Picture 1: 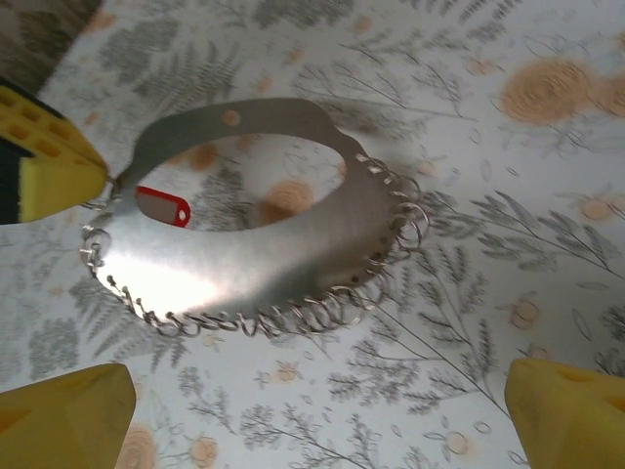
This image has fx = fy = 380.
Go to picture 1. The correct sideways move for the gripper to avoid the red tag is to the right.
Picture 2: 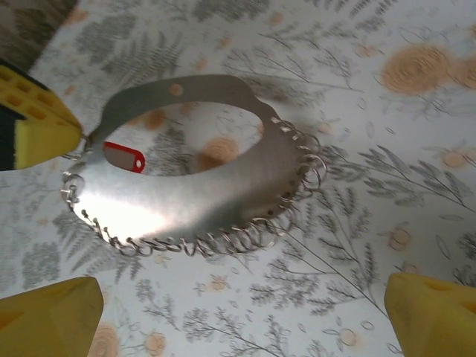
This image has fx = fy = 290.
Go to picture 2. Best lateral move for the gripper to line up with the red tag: left.
